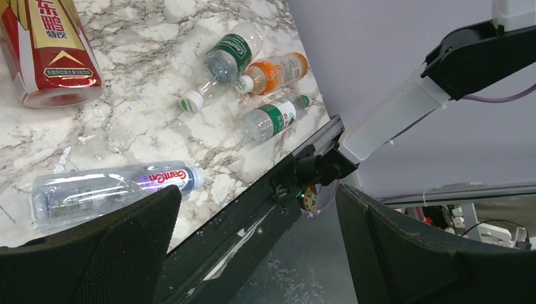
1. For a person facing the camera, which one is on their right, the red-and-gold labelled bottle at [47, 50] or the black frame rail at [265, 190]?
the red-and-gold labelled bottle
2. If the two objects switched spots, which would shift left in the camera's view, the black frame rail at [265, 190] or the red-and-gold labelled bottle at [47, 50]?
the black frame rail
